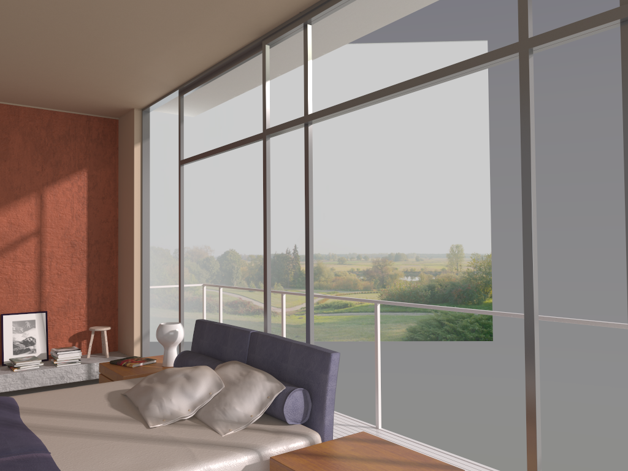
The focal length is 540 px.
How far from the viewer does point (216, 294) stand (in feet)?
76.3

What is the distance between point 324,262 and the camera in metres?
23.1

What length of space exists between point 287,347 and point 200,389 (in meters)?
0.54

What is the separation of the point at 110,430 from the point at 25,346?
389cm

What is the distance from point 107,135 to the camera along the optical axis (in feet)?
22.0

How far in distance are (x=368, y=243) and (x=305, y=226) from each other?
1935cm

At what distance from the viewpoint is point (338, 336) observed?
23.0 m

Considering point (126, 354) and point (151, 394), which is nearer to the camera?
point (151, 394)

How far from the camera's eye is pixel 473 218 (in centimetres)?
2288

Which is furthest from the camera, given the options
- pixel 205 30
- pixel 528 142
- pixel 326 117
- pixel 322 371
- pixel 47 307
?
pixel 47 307

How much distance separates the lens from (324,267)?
2308 cm

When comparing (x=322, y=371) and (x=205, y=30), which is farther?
(x=205, y=30)

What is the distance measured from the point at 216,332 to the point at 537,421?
2.26 meters

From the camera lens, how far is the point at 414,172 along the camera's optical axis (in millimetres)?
23034

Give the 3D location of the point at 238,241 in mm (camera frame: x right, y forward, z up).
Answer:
(-3215, 23277, -276)

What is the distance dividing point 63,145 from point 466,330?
19.5 m

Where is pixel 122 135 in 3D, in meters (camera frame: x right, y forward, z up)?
(-2.35, 6.66, 1.22)

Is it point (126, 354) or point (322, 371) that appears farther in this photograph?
point (126, 354)

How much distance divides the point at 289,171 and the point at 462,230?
7760mm

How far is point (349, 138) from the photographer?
2320 cm

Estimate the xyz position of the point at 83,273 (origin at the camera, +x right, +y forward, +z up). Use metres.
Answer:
(-2.75, 6.48, -0.45)

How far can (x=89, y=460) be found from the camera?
7.79 ft

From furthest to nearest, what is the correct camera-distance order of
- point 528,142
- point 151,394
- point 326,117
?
point 326,117, point 151,394, point 528,142
